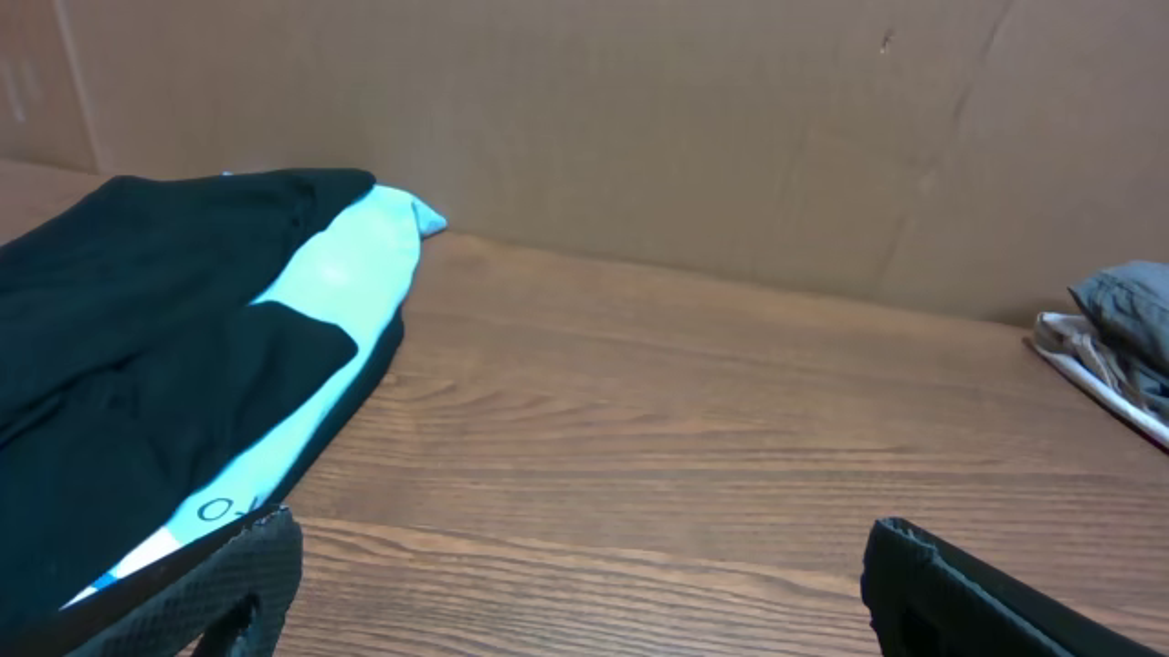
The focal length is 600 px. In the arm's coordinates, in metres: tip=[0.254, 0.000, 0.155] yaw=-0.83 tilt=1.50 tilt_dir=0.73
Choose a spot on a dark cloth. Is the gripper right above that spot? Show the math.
Dark cloth: pixel (148, 426)
Spot straight below the gripper: below the picture
Error right in the picture ≈ -0.176 m
Error up in the picture ≈ 0.142 m
Picture right, in the arm's axes = (cos(yaw), sin(yaw)) = (cos(-0.83), sin(-0.83)) = (0.675, -0.738)
Picture up, in the arm's axes = (-sin(yaw), cos(yaw)) = (0.738, 0.675)
Move = error right * picture right + error up * picture up = -0.176 * (0.675, -0.738) + 0.142 * (0.738, 0.675) = (-0.014, 0.226) m
New position = tip + move = (0.254, 0.000) + (-0.014, 0.226) = (0.240, 0.226) m
Length of the move = sqrt((-0.014)^2 + 0.226^2) = 0.226 m
Lined up (within 0.02 m)? 0.226 >= 0.02, so no
